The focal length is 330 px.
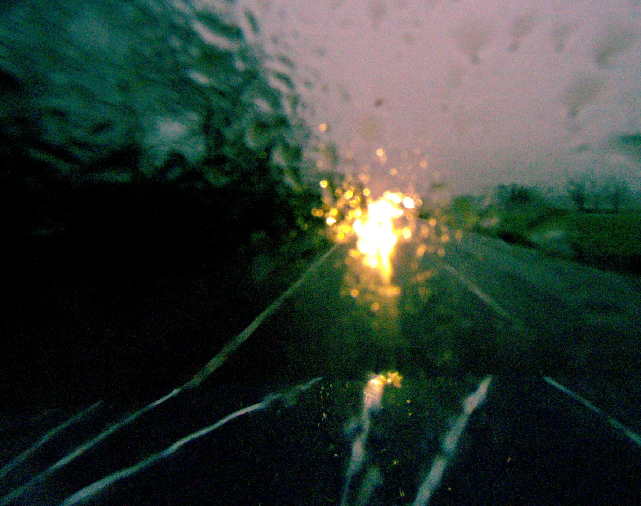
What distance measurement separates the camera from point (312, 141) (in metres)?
26.5

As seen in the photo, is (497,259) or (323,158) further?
(323,158)

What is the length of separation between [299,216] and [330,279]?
1915 centimetres

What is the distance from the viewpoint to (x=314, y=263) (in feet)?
33.4

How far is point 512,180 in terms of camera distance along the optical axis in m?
2.29

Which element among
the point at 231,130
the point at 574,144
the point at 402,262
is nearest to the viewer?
the point at 574,144

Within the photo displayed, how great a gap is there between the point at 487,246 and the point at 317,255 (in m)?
6.58

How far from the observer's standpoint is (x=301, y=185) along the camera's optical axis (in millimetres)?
27295

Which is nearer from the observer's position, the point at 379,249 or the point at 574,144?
the point at 574,144

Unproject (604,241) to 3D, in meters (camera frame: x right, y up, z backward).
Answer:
(21.50, 0.66, -22.24)

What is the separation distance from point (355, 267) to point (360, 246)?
4363 mm

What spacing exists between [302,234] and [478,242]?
12.2 meters

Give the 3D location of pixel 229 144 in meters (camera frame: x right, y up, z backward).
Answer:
(-5.93, 7.19, -22.55)

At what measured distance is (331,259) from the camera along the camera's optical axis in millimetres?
10746

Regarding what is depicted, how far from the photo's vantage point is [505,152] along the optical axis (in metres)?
2.22

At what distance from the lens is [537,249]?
12070mm

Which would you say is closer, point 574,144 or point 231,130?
point 574,144

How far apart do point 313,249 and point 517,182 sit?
1256 cm

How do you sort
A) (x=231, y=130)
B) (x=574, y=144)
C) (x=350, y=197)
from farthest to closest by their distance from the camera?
1. (x=350, y=197)
2. (x=231, y=130)
3. (x=574, y=144)

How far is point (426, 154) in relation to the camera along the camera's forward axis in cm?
259

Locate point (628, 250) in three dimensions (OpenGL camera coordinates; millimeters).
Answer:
(19108, -50, -18083)

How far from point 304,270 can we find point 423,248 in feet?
15.7

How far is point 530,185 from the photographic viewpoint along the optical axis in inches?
86.7
